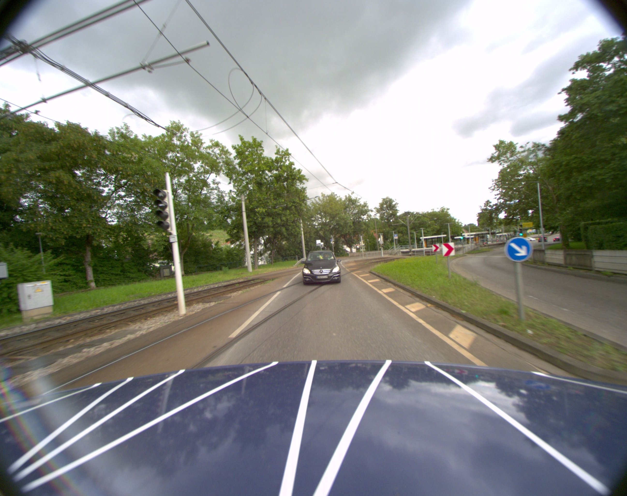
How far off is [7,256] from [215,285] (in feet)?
26.2

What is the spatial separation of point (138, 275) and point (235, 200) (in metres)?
10.9

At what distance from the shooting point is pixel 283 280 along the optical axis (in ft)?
45.9

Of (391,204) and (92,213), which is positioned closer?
(92,213)

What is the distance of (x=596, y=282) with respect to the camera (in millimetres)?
8669

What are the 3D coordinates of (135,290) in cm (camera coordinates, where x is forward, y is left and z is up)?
(1180, 961, -214)

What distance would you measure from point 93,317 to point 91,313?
62cm

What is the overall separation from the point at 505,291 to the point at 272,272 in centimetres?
1596

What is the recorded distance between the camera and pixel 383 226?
62.8m

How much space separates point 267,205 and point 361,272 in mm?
11274

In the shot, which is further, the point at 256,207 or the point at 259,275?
the point at 256,207

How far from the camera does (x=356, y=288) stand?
10.1 meters

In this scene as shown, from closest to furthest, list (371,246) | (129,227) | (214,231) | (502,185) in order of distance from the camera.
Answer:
(129,227)
(214,231)
(502,185)
(371,246)

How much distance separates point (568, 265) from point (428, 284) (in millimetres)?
8713

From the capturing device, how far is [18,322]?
730cm

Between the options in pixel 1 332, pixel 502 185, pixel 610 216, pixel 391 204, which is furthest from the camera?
pixel 391 204

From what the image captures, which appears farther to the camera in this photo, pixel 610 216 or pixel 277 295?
pixel 610 216

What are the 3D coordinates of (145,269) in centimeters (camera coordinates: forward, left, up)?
(2020, 1557, -179)

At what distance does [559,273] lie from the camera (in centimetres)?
1129

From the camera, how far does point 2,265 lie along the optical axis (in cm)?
817

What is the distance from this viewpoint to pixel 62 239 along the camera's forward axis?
43.2ft

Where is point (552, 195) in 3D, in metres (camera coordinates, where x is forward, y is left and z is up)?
(27.38, -29.58, 6.81)

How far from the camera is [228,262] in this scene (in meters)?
28.8
